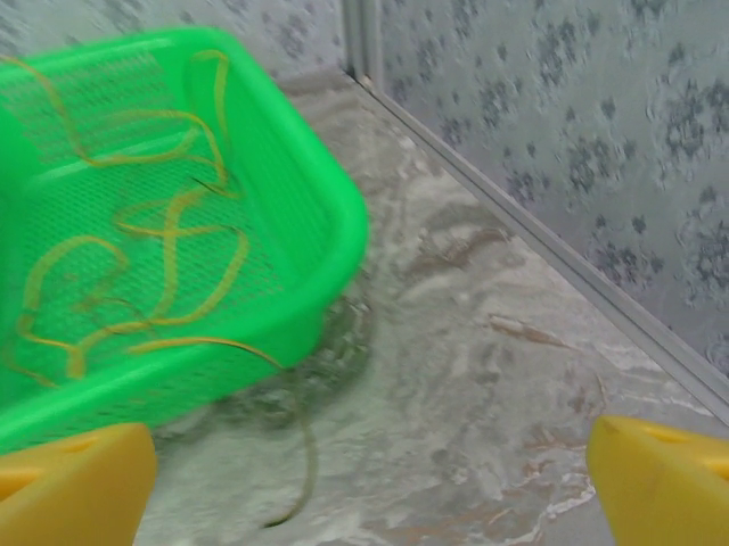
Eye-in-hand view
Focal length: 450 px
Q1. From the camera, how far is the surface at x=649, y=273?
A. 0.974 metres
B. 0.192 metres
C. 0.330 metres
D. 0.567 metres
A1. C. 0.330 metres

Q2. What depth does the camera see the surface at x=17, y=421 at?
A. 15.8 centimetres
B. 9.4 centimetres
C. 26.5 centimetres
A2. A. 15.8 centimetres

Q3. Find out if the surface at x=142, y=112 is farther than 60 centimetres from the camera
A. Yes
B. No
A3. B. No

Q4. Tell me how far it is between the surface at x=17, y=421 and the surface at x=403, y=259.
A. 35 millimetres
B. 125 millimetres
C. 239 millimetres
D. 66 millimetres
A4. C. 239 millimetres

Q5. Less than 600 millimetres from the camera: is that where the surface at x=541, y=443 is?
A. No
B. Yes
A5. B. Yes

